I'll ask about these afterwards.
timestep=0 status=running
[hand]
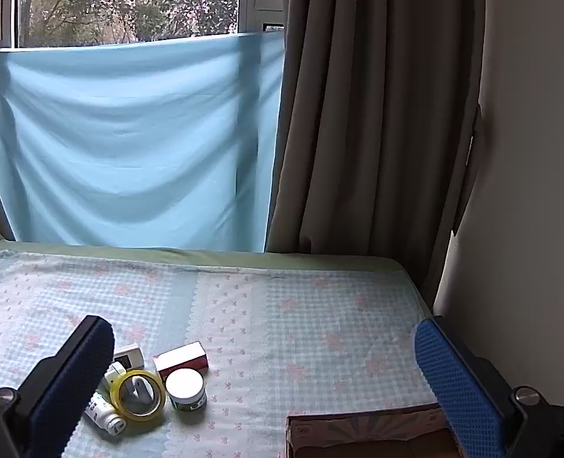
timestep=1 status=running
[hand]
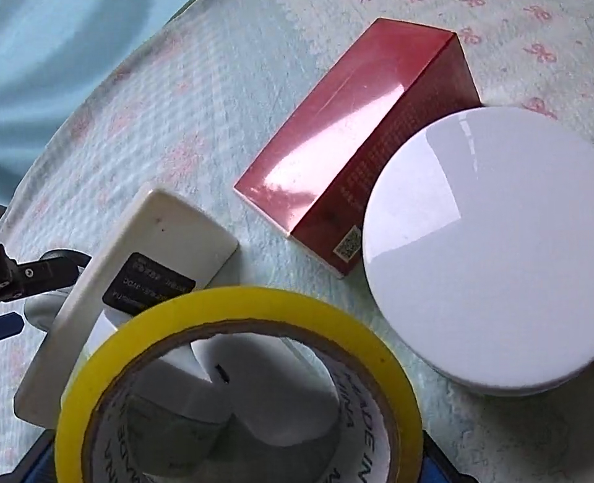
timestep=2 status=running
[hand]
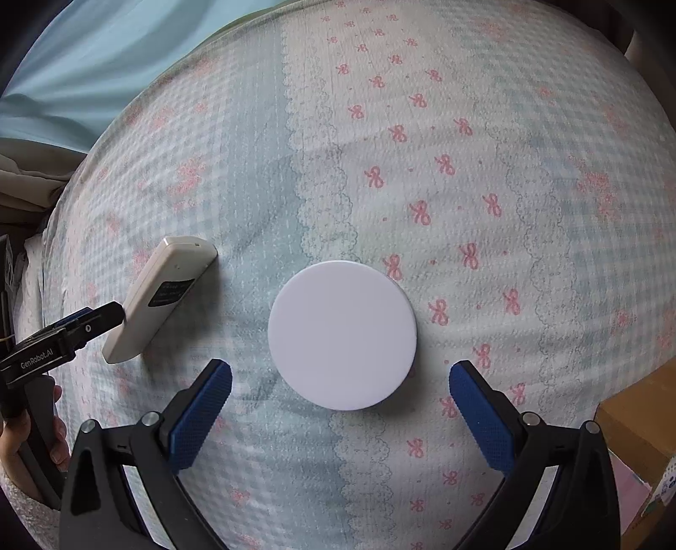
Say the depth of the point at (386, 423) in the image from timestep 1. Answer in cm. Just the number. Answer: 8.3
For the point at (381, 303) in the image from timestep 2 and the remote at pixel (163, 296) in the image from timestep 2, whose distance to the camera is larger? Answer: remote at pixel (163, 296) in the image from timestep 2
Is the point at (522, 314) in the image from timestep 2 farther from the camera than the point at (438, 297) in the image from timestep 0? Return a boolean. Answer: False
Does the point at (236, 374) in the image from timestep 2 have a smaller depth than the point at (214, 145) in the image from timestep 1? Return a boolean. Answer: True
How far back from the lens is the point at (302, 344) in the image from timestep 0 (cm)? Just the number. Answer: 73.1
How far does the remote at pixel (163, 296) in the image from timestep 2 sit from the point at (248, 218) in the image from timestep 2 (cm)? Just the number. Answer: 9.2
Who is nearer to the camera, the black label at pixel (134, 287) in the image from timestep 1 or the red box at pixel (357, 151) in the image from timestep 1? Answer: red box
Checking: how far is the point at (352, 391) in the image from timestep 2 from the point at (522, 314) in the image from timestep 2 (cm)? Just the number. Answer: 10.9
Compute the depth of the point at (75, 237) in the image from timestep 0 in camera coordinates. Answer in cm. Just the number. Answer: 116.9
